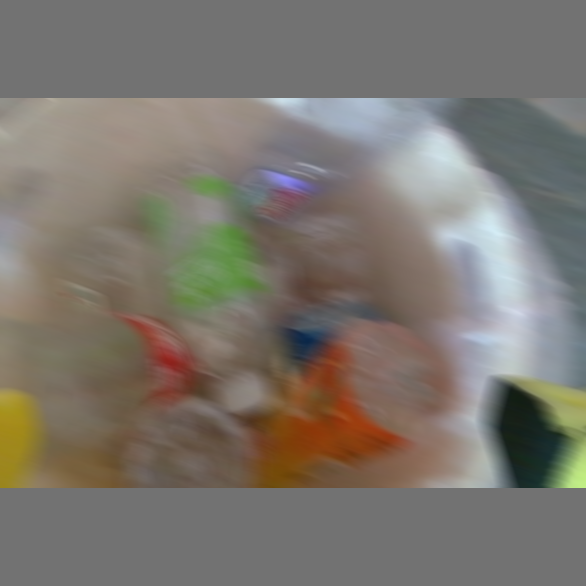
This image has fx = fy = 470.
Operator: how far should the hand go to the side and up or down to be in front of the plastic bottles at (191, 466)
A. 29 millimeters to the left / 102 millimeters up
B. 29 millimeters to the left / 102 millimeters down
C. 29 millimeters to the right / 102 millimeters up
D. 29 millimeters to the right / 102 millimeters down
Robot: B.
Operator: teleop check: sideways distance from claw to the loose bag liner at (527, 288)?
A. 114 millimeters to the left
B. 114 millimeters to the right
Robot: B.
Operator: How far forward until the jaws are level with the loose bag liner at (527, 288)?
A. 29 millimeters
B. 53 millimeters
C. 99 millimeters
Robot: C.
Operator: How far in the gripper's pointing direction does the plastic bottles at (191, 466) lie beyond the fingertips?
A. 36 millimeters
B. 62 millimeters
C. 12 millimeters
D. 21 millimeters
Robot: B.
